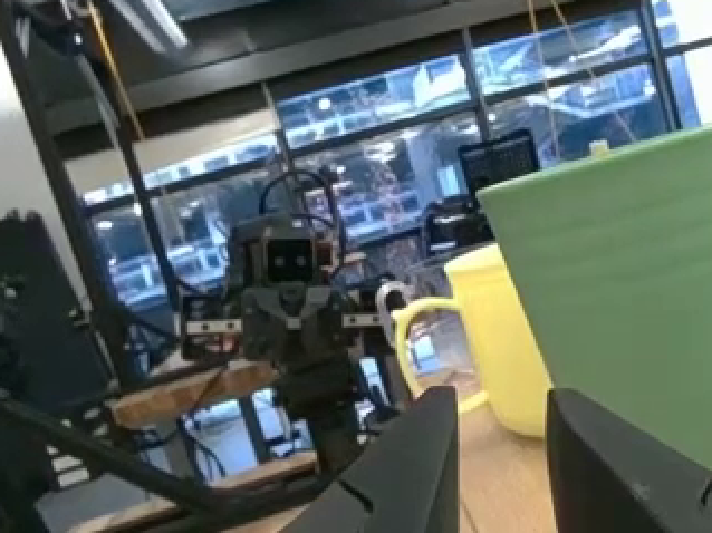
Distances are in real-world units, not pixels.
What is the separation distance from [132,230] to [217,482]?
12.359 feet

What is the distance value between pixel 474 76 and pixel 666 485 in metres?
4.729

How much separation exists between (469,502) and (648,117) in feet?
15.663

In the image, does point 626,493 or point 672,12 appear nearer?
point 626,493

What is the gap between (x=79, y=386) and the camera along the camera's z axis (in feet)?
7.311

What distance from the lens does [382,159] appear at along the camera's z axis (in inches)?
182.85

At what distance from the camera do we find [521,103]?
457.5 cm

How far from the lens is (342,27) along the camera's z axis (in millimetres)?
4575

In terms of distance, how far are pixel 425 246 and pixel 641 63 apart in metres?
1.832

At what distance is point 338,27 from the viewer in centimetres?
457.7

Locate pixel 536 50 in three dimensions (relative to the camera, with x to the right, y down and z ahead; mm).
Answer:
(1156, -1375, 4554)

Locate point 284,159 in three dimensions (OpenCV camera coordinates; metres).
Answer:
(-0.425, -0.665, 4.659)

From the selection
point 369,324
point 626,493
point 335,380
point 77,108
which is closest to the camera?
point 626,493

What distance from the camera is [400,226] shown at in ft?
15.286

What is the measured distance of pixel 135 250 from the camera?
4.421m

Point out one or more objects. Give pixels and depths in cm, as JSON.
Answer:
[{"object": "green cup", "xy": [668, 308], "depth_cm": 18.0}]

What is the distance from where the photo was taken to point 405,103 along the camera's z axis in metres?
4.614

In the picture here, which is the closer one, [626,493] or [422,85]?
[626,493]
